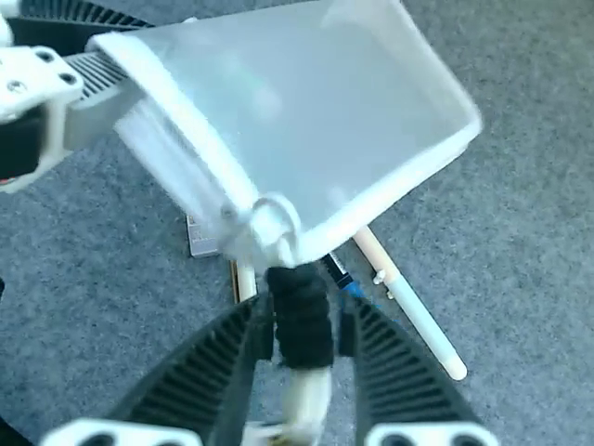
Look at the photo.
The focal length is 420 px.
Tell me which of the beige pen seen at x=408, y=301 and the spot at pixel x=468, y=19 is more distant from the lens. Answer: the spot at pixel x=468, y=19
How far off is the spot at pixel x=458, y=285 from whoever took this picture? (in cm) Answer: about 27.3 cm
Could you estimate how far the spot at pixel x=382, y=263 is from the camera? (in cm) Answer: about 26.0 cm
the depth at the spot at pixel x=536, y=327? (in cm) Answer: about 27.2 cm
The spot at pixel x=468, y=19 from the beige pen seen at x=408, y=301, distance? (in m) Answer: about 0.221 m
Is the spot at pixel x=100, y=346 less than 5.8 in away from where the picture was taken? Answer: no
